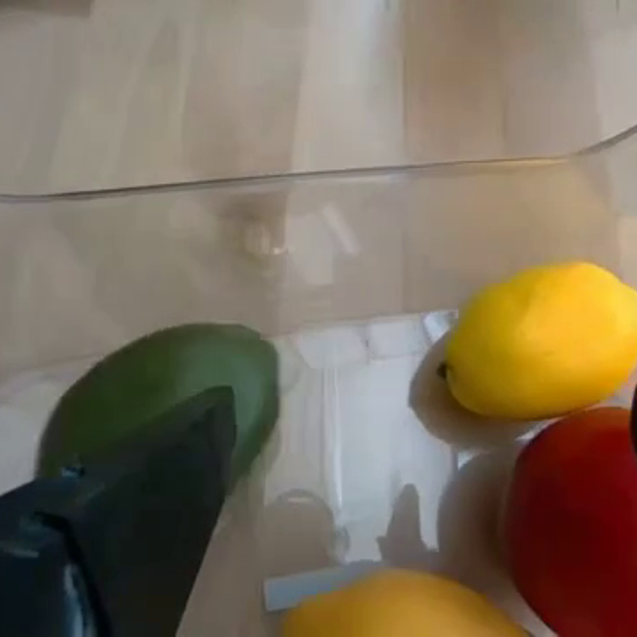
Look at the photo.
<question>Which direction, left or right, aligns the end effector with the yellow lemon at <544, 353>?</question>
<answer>Right</answer>
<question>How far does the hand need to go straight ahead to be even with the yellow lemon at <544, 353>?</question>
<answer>6.0 centimeters</answer>
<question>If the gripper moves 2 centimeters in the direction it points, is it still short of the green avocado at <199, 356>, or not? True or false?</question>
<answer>True</answer>
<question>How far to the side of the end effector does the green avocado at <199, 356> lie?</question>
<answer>5.6 centimeters left</answer>
